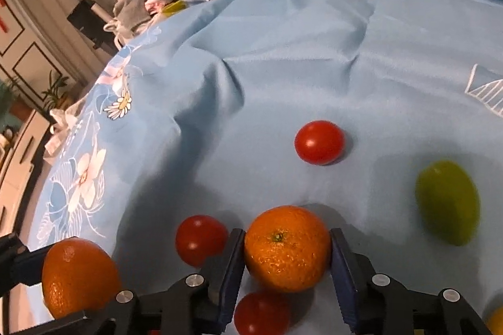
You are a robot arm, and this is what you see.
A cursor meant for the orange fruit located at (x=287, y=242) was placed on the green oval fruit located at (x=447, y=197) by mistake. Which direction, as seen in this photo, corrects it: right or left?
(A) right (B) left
B
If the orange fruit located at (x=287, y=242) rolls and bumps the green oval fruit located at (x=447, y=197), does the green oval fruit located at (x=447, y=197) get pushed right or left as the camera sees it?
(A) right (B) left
A
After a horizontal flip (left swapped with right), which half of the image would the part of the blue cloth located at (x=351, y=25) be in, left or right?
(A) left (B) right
A
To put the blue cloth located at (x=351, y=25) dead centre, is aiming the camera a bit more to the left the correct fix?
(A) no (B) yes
A
